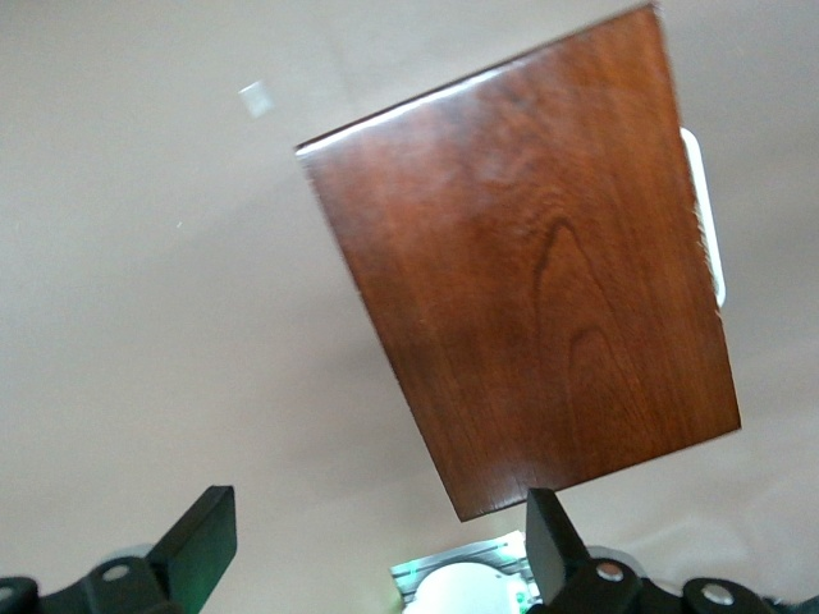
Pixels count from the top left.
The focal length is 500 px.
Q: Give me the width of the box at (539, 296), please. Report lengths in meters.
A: It's about 0.252 m across.
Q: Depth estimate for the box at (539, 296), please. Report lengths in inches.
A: Estimated at 14.9 in.
